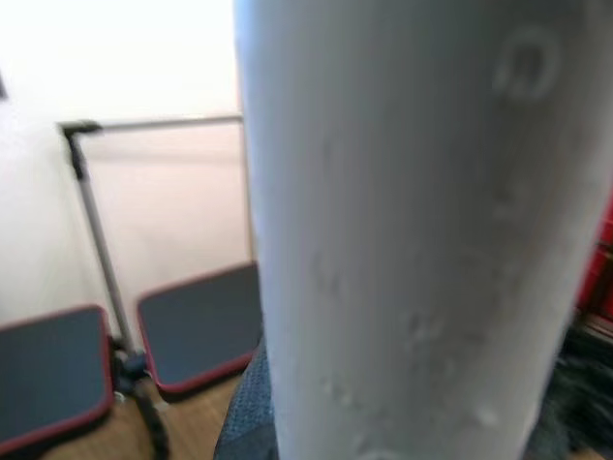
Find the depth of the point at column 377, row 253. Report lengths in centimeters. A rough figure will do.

7

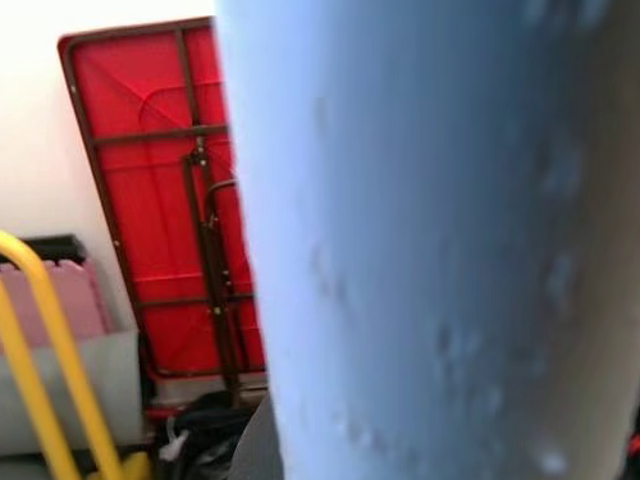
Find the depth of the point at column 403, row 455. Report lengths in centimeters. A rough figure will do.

6

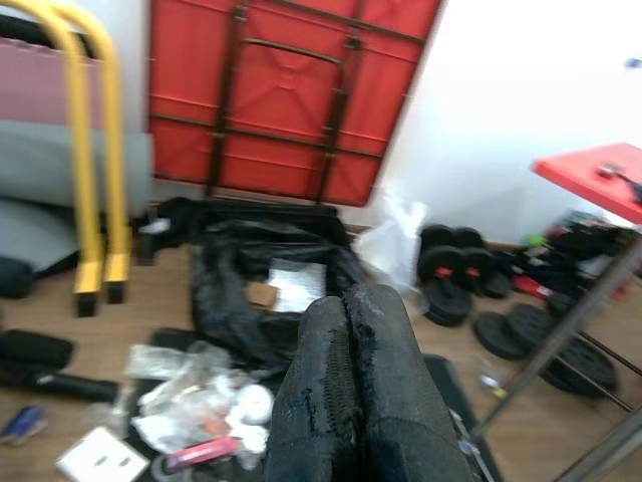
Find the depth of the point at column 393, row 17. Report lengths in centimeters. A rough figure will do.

118

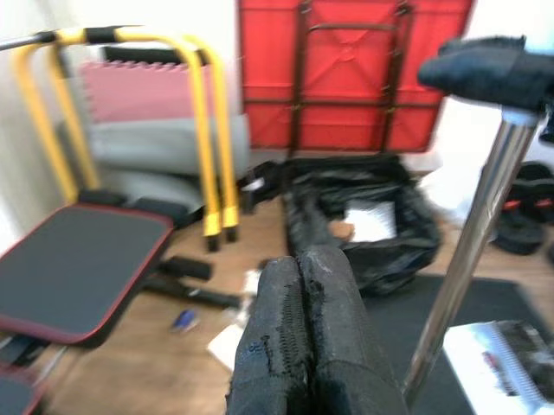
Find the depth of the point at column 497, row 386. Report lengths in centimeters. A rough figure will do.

85

